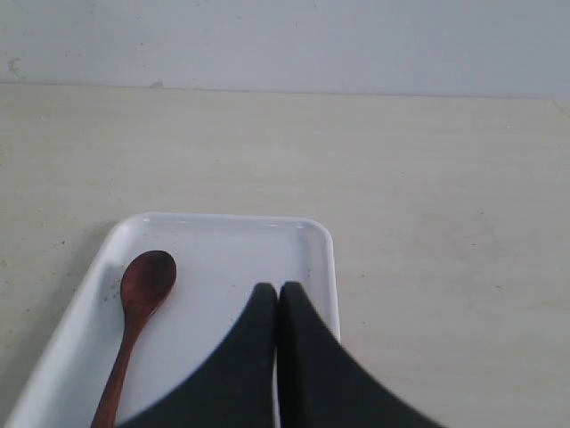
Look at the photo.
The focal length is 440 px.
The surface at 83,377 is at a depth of 28 cm.
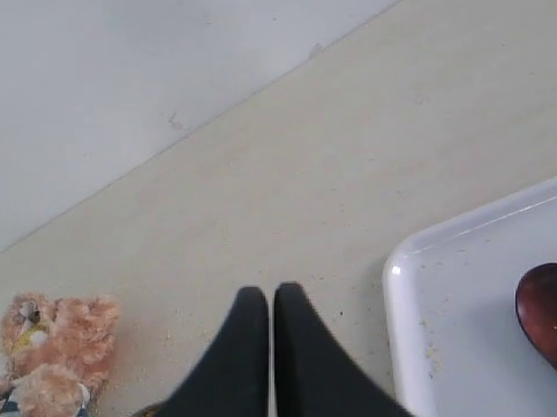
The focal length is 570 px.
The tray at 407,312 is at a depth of 38 cm.
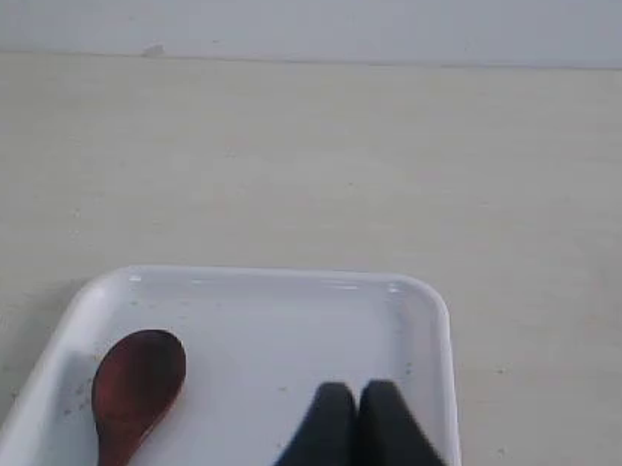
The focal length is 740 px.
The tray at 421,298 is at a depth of 39 cm.
